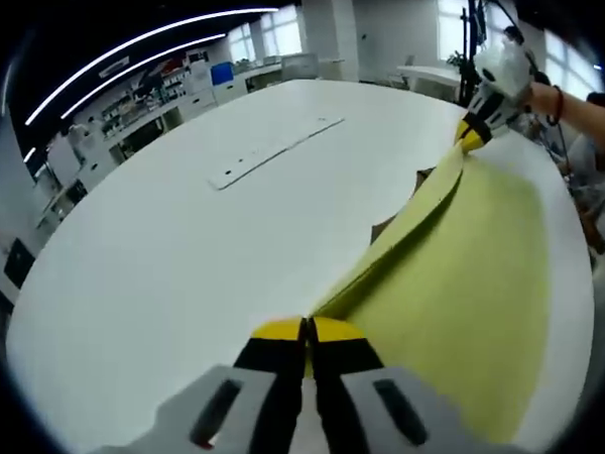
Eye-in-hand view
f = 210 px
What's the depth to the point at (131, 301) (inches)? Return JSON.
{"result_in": 6.8}
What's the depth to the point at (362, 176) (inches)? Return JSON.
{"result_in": 10.2}
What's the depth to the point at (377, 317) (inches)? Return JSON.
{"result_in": 5.1}
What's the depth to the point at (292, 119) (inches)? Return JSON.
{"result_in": 17.2}
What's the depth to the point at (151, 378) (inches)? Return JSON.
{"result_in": 4.5}
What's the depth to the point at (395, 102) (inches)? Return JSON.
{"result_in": 19.2}
